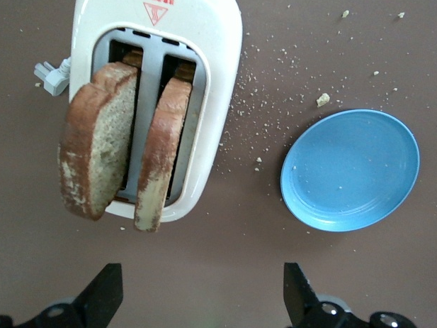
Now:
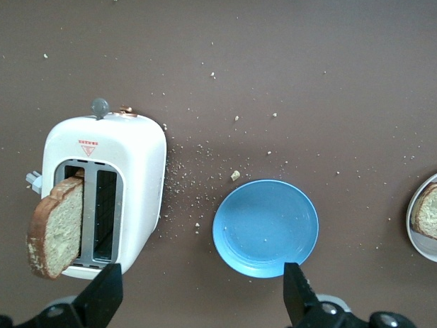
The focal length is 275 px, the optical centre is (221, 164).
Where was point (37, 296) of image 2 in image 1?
[52, 223]
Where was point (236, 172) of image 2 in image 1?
[325, 95]
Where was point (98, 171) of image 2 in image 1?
[166, 56]
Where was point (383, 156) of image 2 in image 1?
out of view
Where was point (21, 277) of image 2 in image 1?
[32, 200]
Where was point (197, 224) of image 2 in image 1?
[259, 159]
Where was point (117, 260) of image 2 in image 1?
[178, 200]
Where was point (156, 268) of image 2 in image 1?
[199, 207]
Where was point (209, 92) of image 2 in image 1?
out of view
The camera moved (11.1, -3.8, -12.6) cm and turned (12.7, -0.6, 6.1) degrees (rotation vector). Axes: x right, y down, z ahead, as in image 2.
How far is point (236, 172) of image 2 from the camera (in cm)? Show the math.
Same point in image 1: (325, 95)
Lens distortion: small
Without the rotation = (325, 95) rotated by (-12.7, 0.6, -6.1) degrees = (320, 147)
Shift in x = 320 - 236 = 84 px
Pixels from centre = 320 - 221 = 99 px
Depth = (focal length · move right - pixels from centre · move ahead) / shift = (275 · 11.1 - 99 · (-12.6)) / 84 = (3052.5 - (-1247.4)) / 84 = 4299.9 / 84 = 51.2 cm
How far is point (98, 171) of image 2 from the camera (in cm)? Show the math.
Same point in image 1: (166, 56)
Lens distortion: small
Without the rotation = (166, 56) rotated by (-12.7, 0.6, -6.1) degrees = (165, 128)
Shift in x = 165 - 98 = 67 px
Pixels from centre = 165 - 221 = -56 px
Depth = (focal length · move right - pixels from centre · move ahead) / shift = (275 · 11.1 - (-56) · (-12.6)) / 67 = (3052.5 - 705.6) / 67 = 2346.9 / 67 = 35.0 cm
